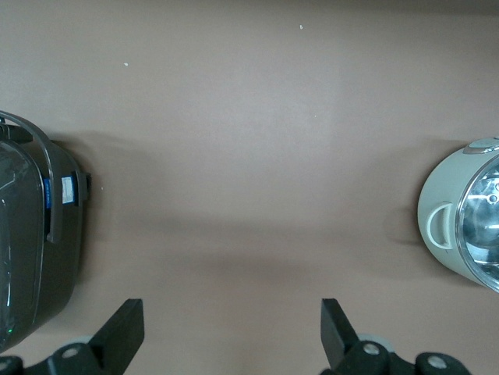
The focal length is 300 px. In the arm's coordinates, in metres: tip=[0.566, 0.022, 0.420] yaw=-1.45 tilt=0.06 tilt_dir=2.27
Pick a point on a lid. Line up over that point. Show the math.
Lid: at (21, 193)
Where the gripper would land: (258, 196)
Offset right in the picture ≈ -0.348 m
Offset up in the picture ≈ 0.029 m
Picture right, in the arm's axes = (cos(yaw), sin(yaw)) = (cos(-1.45), sin(-1.45)) = (0.121, -0.993)
Picture up, in the arm's axes = (-sin(yaw), cos(yaw)) = (0.993, 0.121)
Move = offset right * picture right + offset up * picture up = -0.348 * (0.121, -0.993) + 0.029 * (0.993, 0.121) = (-0.013, 0.349) m
Target = tip + move = (0.566, 0.022) + (-0.013, 0.349) = (0.553, 0.371) m
Length of the move = sqrt((-0.013)^2 + 0.349^2) = 0.349 m
Lined up before the move (within 0.02 m)? 0.349 >= 0.02, so no
